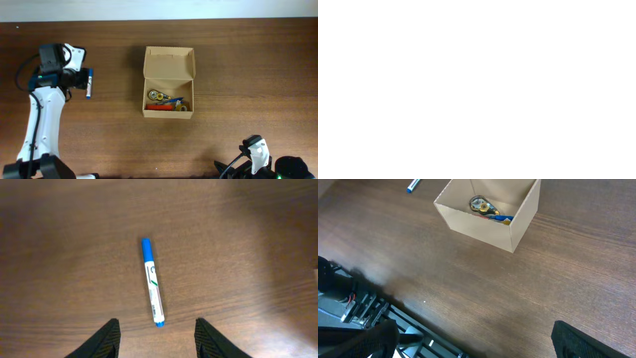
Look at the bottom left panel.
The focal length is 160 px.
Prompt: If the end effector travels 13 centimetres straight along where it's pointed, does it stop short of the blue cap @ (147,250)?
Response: Yep.

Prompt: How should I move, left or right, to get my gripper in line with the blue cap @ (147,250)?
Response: left

